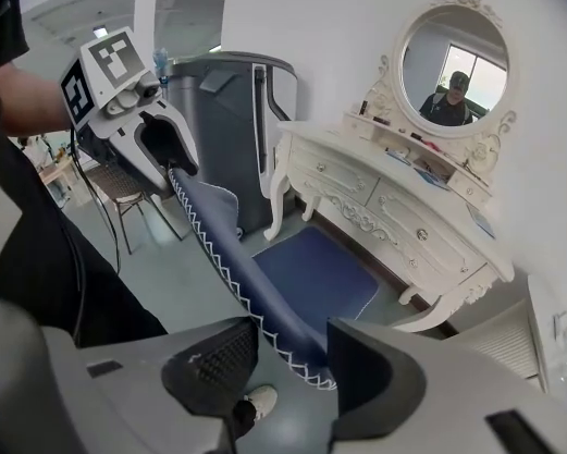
what depth is the surface at (300, 158) at
No need to be exact.

Around 64 centimetres.

The surface at (163, 299) is how far from the camera? No need to be exact.

Around 80 centimetres.

How much more remote from the camera is the surface at (340, 227) than the surface at (310, 122)? No need to be exact.

Around 50 centimetres.

Please tell me whether the surface at (207, 296) or the surface at (411, 273) is farther from the camera.

The surface at (207, 296).

How far are the surface at (207, 296) and the surface at (163, 299) from each other? No need to be exact.

Around 27 centimetres.

What distance separates the surface at (151, 286) from the camera? No need to be exact.

Around 84 centimetres.

Let me check the distance from the surface at (151, 286) to the surface at (340, 227). No need to be exact.

Around 137 centimetres.

